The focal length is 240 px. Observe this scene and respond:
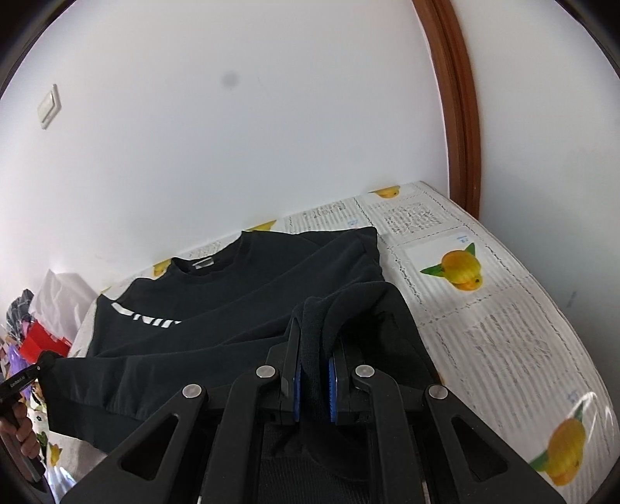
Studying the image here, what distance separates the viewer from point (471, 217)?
30.6cm

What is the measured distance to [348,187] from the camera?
448mm

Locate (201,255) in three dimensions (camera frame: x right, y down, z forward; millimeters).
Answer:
(-225, -17, 444)

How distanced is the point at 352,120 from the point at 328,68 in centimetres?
11.1

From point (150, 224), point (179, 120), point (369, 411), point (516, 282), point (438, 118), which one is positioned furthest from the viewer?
point (150, 224)

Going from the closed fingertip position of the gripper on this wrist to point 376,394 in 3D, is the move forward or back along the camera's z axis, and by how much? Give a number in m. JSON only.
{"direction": "back", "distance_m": 0.064}

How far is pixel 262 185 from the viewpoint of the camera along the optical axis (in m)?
0.427

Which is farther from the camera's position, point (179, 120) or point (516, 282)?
point (179, 120)

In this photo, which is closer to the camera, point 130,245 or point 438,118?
point 438,118

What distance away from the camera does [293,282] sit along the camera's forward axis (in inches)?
10.90

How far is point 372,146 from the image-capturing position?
404 millimetres

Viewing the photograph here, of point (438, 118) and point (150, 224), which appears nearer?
point (438, 118)

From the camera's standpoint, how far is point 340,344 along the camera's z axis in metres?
0.100

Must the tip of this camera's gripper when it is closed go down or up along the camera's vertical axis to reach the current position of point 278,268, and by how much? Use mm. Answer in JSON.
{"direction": "up", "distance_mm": 31}

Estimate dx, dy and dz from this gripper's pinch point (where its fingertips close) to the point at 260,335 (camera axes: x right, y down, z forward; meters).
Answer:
(-0.052, 0.031, 0.087)

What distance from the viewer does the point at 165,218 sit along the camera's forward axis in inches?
16.94

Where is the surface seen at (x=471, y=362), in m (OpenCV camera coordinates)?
(0.140, 0.087, 0.165)

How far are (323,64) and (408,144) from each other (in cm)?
22.4

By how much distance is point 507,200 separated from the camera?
33.4cm

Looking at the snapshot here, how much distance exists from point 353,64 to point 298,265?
0.366 metres

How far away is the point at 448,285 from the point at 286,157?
1.107 ft

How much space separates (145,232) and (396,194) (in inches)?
21.18

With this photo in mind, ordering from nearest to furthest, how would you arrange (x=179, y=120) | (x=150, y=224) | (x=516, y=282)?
(x=516, y=282) < (x=179, y=120) < (x=150, y=224)

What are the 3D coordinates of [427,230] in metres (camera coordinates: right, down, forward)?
(0.163, -0.048, 0.311)

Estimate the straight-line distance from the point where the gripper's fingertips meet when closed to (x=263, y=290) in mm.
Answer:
167

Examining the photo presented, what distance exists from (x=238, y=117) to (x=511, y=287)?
18.71 inches

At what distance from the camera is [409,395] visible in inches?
2.70
